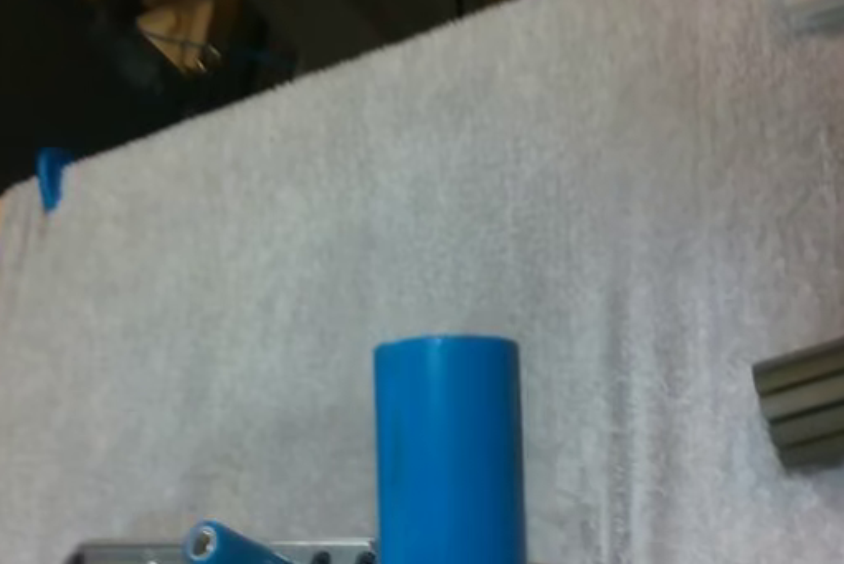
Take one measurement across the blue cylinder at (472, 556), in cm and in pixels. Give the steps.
True size ≈ 1.5 cm
Endpoints: (380, 560), (523, 554)
Apparent size = sqrt((523 - 380)^2 + (560 - 554)^2) = 143 px
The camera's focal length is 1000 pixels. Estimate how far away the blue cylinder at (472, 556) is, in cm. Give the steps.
Distance from the camera = focal length * true size / apparent size = 1000 * 1.5 / 143 = 10.5 cm
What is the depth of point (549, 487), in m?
0.427
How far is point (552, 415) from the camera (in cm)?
44.1
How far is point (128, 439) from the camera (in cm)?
58.2
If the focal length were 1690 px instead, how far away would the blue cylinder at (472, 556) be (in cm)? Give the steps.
Distance from the camera = focal length * true size / apparent size = 1690 * 1.5 / 143 = 17.7 cm
